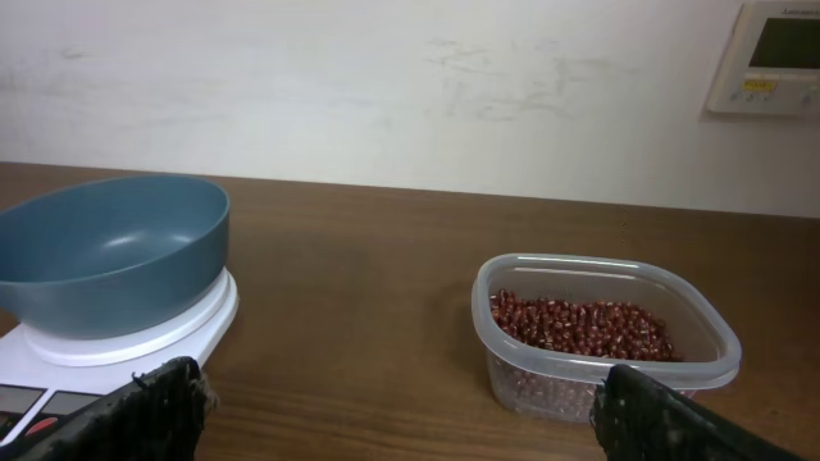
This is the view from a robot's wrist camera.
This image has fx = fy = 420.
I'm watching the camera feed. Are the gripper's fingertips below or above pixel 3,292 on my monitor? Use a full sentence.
The gripper's fingertips appear below pixel 3,292 in the photo.

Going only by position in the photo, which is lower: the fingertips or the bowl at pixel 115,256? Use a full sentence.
In the photo, the fingertips appear lower than the bowl at pixel 115,256.

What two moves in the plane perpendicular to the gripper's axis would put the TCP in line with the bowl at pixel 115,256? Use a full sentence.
To center the bowl at pixel 115,256 on the tool axis, the gripper moves 263 mm to the left and 105 mm down.

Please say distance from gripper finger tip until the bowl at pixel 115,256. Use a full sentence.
The bowl at pixel 115,256 lies roughly 380 mm from the fingertips.

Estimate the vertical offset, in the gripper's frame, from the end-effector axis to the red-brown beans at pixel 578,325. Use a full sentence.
The gripper's vertical error to the red-brown beans at pixel 578,325, expressed in its own frame, is 122 mm down.

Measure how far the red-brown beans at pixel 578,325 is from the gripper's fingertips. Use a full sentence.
From the fingertips, the distance to the red-brown beans at pixel 578,325 comes to 252 mm.

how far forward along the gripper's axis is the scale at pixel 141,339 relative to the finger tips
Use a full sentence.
The axial distance from the jaws to the scale at pixel 141,339 is 160 mm.

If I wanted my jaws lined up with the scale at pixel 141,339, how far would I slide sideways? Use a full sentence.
Lining my fingers up with the scale at pixel 141,339 takes a sideways move of 188 mm to the left.

